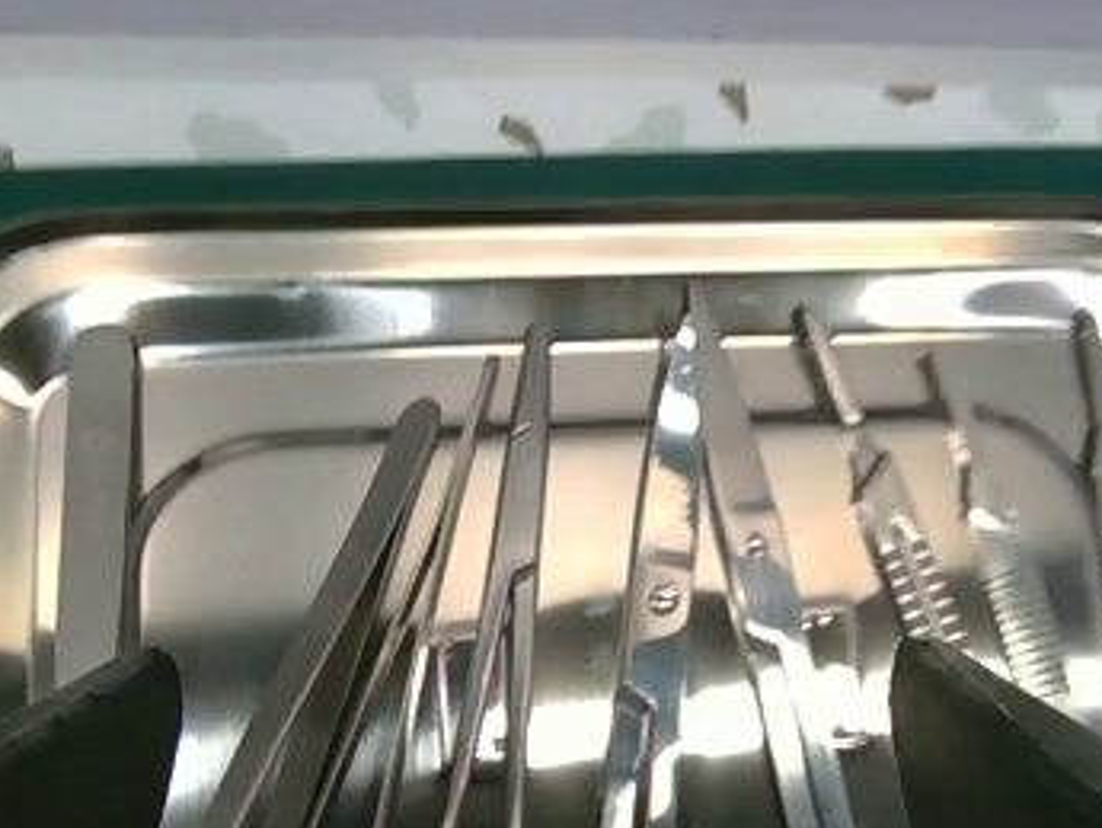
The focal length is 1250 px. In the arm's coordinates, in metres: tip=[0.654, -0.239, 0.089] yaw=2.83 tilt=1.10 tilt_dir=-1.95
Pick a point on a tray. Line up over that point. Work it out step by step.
Tray: at (282, 330)
Spot straight below the gripper: (504, 699)
Error right in the image ≈ -0.039 m
Error up in the image ≈ 0.061 m
Image right, in the arm's axes = (cos(yaw), sin(yaw)) = (cos(2.83), sin(2.83)) = (-0.952, 0.307)
Image up, in the arm's axes = (-sin(yaw), cos(yaw)) = (-0.307, -0.952)
Move = error right × image right + error up × image up = -0.039 × (-0.952, 0.307) + 0.061 × (-0.307, -0.952) = (0.018, -0.070) m
Target = tip + move = (0.654, -0.239) + (0.018, -0.070) = (0.672, -0.309) m
Distance to move = √(0.018² + (-0.070)²) = 0.072 m
Lined up before the move (within 0.02 m)? 0.072 ≥ 0.02, so no
